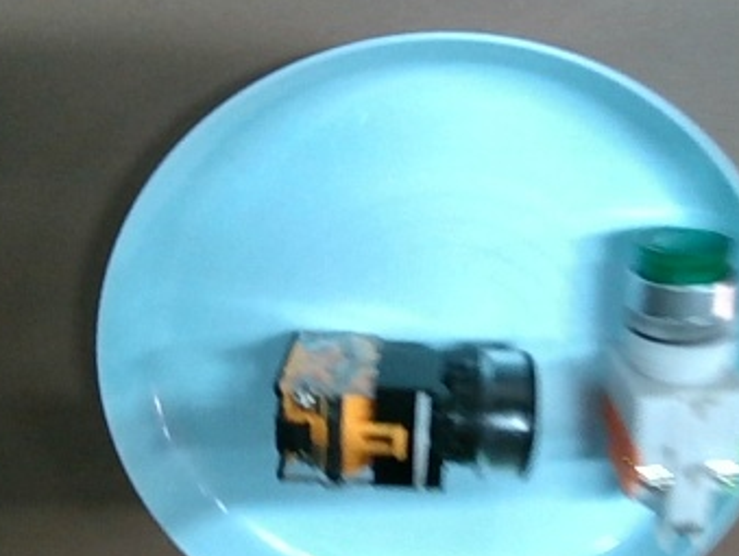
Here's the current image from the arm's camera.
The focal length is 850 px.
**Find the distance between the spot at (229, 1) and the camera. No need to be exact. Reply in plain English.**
The distance from the camera to the spot at (229, 1) comes out to 211 millimetres.

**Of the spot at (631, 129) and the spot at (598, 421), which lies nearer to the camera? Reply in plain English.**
Of the two, the spot at (631, 129) and the spot at (598, 421), the one nearest the camera is the spot at (631, 129).

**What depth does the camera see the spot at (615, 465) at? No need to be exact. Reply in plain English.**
Looking through the camera, the spot at (615, 465) is about 227 millimetres away.

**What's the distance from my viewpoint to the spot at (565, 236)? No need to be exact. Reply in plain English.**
Looking through the camera, the spot at (565, 236) is about 223 millimetres away.

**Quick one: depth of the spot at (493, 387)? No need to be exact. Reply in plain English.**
From the look of it, the spot at (493, 387) is 214 millimetres from the camera.

